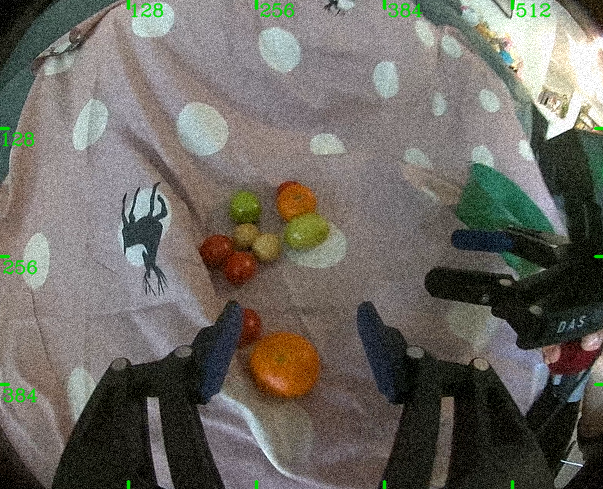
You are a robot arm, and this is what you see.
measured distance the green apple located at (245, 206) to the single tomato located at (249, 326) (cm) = 12.4
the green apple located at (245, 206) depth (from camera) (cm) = 23.4
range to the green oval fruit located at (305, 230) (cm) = 21.8
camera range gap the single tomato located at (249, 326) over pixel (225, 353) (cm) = 7.7
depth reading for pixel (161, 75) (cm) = 19.0
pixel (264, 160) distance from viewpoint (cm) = 27.6
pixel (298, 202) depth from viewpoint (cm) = 23.6
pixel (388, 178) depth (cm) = 29.9
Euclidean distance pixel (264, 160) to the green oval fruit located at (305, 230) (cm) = 12.1
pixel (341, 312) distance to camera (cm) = 19.0
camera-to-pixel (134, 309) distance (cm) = 16.4
